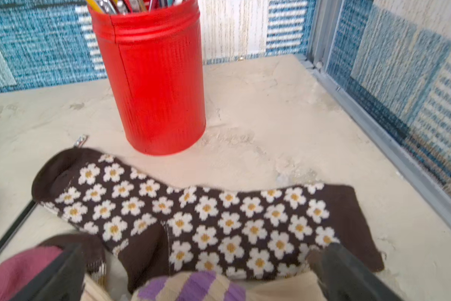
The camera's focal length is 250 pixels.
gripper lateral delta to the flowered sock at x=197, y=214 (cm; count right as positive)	-0.7
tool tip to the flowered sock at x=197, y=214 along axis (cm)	11.2
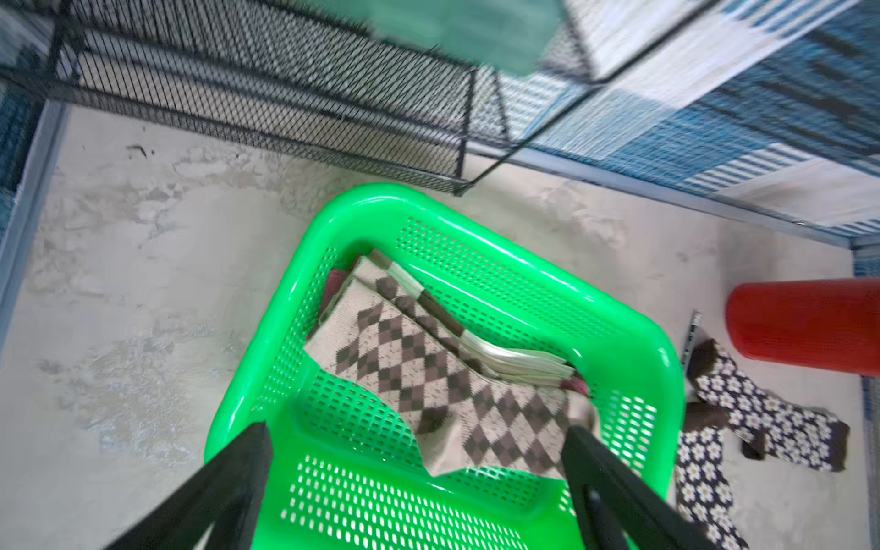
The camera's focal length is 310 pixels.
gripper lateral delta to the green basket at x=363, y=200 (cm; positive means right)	-4.9
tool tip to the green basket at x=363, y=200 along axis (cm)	17.1
